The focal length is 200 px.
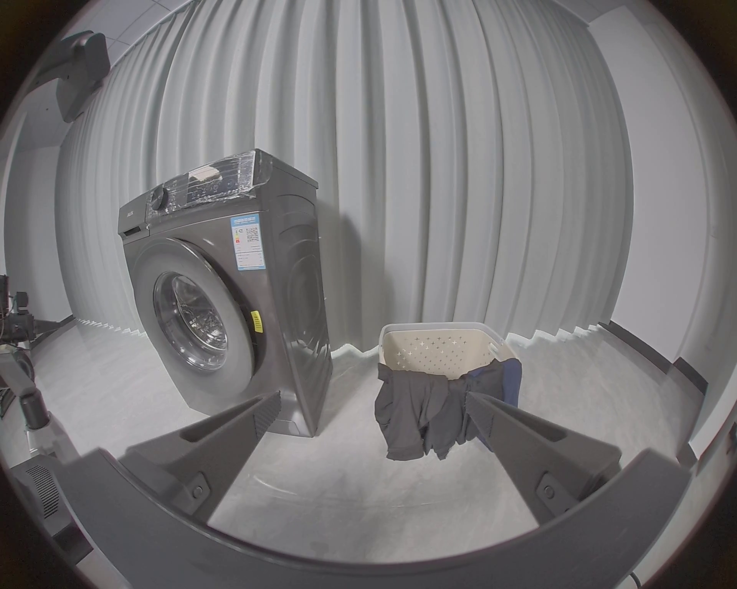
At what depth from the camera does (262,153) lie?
0.307m

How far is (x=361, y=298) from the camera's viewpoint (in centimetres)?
95.3

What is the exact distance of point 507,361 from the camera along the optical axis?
1.381 ft

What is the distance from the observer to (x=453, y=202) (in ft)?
2.600

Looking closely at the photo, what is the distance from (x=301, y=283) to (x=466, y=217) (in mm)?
817

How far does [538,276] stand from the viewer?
3.064ft

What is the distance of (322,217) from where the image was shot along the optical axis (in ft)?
2.717

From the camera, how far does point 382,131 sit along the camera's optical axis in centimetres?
74.6

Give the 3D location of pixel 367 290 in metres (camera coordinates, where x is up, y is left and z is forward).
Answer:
(0.020, 0.005, 0.945)

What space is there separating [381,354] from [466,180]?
2.831 ft

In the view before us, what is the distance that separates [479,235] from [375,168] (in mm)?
574

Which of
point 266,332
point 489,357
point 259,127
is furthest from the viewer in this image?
point 259,127

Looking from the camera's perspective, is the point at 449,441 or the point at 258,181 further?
the point at 449,441

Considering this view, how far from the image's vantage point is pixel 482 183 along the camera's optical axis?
2.575 ft

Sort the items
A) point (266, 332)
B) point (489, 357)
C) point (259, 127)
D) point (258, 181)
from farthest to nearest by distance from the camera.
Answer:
point (259, 127) > point (489, 357) > point (266, 332) > point (258, 181)

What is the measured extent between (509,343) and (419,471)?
963 millimetres

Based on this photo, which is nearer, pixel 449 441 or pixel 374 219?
pixel 449 441

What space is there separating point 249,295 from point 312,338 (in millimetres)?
288

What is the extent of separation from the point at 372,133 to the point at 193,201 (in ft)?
2.439

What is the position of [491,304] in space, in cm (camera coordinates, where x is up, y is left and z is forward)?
(-5.9, -69.5, 102.3)

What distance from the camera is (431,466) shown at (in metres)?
0.487

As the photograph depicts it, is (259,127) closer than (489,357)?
No

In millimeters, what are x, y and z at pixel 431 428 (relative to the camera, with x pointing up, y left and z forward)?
(-341, -158, 435)
